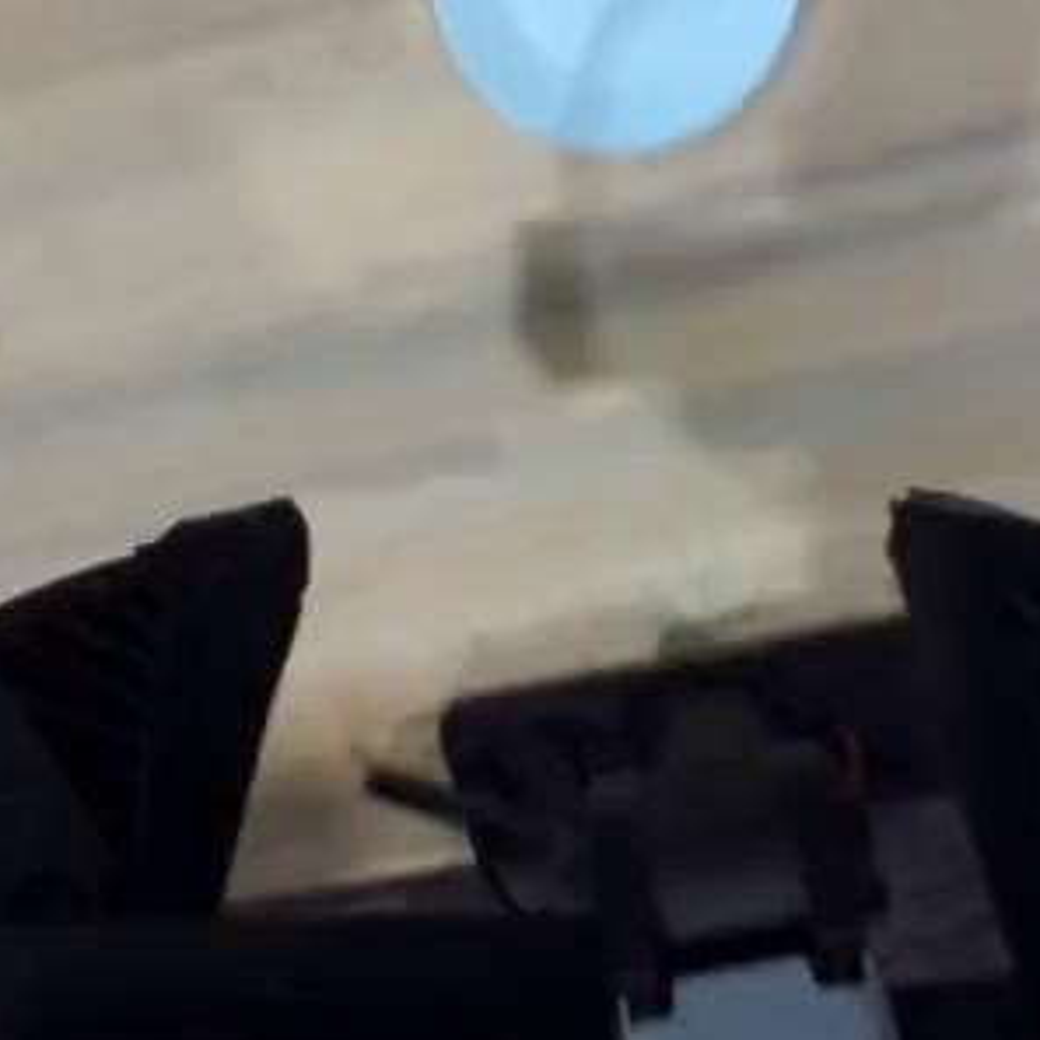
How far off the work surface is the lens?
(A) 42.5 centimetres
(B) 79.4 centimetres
(A)
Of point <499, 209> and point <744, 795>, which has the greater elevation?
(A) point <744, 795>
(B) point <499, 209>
(A)
